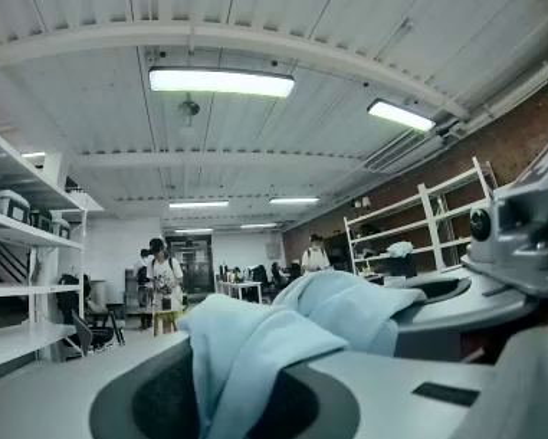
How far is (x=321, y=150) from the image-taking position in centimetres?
378.7

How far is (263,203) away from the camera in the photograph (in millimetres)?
5265

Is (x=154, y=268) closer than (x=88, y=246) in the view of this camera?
Yes

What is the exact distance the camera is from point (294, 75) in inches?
81.21

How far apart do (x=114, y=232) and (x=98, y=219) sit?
2.030ft

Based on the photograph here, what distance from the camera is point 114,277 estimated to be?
4528 mm

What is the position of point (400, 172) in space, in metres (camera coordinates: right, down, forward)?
(2.843, -1.015, 4.703)

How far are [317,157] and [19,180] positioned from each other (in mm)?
4150

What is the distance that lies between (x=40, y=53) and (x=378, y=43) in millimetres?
2937

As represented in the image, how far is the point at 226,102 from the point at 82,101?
1607 millimetres

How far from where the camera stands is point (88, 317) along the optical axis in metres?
1.980

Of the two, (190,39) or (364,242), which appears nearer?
(190,39)

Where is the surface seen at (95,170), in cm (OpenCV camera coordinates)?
(-287.2, -82.3, 271.7)

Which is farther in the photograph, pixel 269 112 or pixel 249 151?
pixel 249 151

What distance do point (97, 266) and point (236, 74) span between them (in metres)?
5.752

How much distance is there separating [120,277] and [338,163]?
19.045 ft

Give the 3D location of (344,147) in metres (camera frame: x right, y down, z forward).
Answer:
(1.278, -1.251, 3.816)

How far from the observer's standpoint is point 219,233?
5457mm

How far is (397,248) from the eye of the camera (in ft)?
10.451

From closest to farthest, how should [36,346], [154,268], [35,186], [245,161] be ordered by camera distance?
1. [36,346]
2. [35,186]
3. [154,268]
4. [245,161]

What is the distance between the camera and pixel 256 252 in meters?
5.744

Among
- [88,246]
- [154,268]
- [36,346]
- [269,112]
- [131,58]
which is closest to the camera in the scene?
[36,346]

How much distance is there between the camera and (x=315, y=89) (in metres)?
2.333
